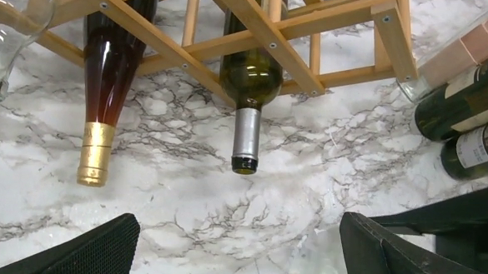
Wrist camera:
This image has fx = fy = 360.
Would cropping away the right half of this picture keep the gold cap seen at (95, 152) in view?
yes
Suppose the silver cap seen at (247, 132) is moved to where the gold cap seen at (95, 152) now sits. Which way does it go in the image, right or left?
left
